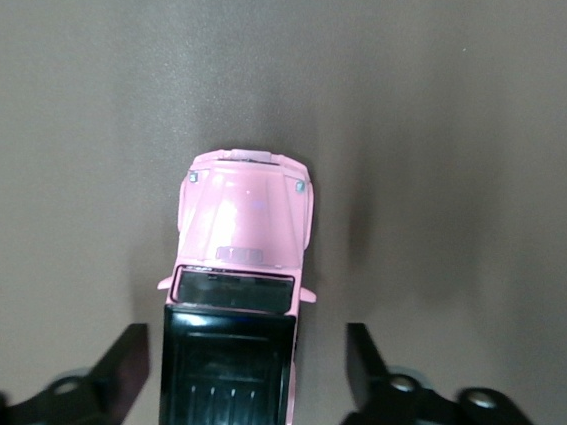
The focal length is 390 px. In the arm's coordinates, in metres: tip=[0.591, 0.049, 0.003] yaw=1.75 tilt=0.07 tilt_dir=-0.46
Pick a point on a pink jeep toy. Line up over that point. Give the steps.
Pink jeep toy: pixel (245, 210)
Going straight down, the gripper lands at: (247, 335)
Offset right in the image ≈ 0.003 m
Offset up in the image ≈ 0.057 m
Image right, in the arm's axes = (cos(yaw), sin(yaw)) = (cos(1.75), sin(1.75)) = (-0.178, 0.984)
Image up, in the arm's axes = (-sin(yaw), cos(yaw)) = (-0.984, -0.178)
Move = offset right × image right + offset up × image up = 0.003 × (-0.178, 0.984) + 0.057 × (-0.984, -0.178) = (-0.057, -0.007) m
New position = tip + move = (0.591, 0.049) + (-0.057, -0.007) = (0.534, 0.042) m
Length of the move = √((-0.057)² + (-0.007)²) = 0.057 m
Lined up to begin with (within 0.02 m)? 0.057 ≥ 0.02, so no
